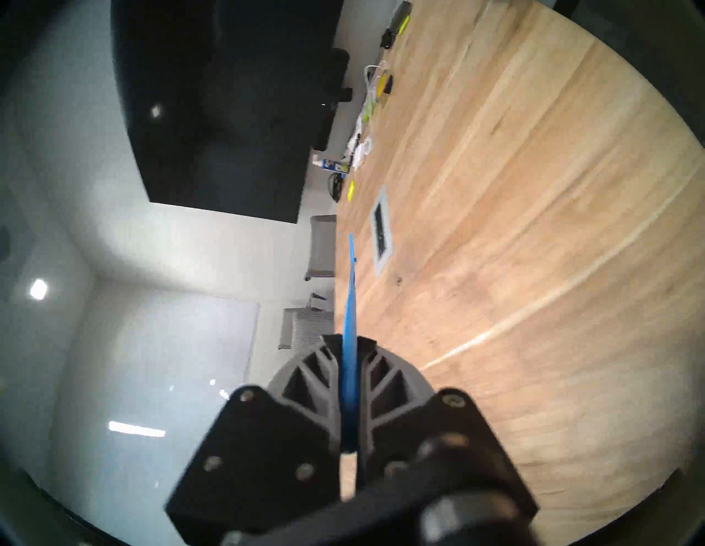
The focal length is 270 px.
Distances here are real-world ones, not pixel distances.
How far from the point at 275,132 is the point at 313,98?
0.818 feet

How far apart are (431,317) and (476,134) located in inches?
11.01

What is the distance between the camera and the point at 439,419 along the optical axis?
0.069 meters

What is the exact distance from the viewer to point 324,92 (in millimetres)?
1078

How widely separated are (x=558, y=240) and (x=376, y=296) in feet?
1.573

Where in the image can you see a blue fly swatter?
(348, 325)

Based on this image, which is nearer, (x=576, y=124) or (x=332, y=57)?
(x=576, y=124)

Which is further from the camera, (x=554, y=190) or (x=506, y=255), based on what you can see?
(x=506, y=255)

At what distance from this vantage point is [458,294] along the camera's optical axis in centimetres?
35.9

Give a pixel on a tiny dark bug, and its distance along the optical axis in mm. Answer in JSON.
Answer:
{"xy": [398, 281], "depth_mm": 557}

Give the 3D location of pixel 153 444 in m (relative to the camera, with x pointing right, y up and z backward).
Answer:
(-1.681, -1.482, -1.914)

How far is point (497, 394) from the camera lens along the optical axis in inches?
10.48

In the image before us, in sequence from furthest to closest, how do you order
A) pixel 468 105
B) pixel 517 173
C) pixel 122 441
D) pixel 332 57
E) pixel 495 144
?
pixel 122 441
pixel 332 57
pixel 468 105
pixel 495 144
pixel 517 173

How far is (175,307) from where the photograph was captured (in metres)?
2.612

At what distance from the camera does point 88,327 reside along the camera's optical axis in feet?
7.272

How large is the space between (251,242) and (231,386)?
1380mm

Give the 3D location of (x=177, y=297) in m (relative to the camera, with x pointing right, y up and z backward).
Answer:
(-1.825, -0.281, -2.676)

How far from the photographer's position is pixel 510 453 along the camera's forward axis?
230 millimetres

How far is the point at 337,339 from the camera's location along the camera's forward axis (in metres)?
0.124
